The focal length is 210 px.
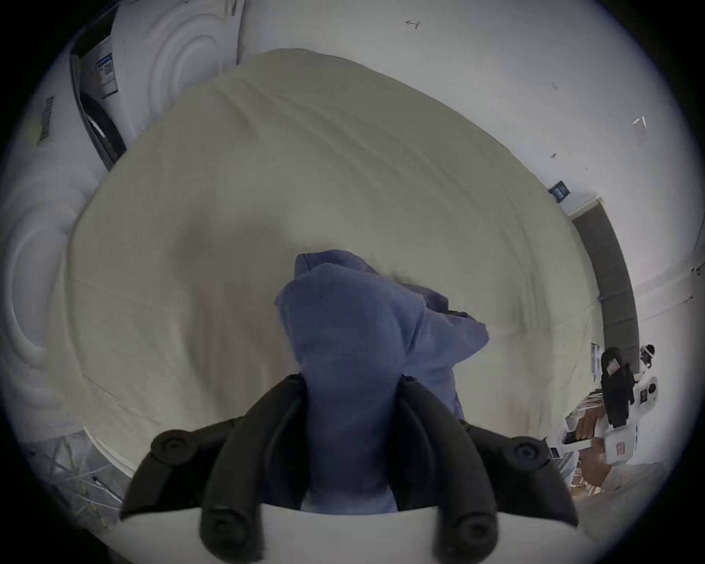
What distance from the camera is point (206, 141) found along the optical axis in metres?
0.20

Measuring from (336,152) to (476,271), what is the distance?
26.7cm

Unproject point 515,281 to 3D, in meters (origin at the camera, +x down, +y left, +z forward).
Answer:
(-0.004, -0.299, 0.309)

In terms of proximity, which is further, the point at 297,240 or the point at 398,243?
the point at 398,243

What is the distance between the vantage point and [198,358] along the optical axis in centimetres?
14.3

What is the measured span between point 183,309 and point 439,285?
279mm

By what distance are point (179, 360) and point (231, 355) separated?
0.05 meters

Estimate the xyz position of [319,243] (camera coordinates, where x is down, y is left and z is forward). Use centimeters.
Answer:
(-4.0, 3.4, 20.8)

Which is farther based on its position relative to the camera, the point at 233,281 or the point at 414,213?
the point at 414,213

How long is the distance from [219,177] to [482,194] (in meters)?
0.47

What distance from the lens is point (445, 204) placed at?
29.6 centimetres

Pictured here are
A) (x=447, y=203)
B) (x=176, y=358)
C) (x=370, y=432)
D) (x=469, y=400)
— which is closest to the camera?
(x=370, y=432)

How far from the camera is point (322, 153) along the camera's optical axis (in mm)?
250

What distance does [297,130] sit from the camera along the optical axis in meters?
0.25

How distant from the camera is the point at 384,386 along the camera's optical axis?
86 mm

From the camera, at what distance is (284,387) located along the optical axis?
0.269ft

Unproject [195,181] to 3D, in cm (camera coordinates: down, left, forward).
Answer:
(-12.1, 18.8, 18.3)

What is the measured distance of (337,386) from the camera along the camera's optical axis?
3.28 inches

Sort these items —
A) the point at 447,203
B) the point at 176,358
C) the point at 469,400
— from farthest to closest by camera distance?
the point at 447,203, the point at 469,400, the point at 176,358

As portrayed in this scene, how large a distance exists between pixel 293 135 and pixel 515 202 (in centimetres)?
57.0

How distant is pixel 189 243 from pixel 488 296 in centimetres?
38.6

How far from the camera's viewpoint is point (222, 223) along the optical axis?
0.596 feet

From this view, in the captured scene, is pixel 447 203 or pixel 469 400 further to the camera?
pixel 447 203
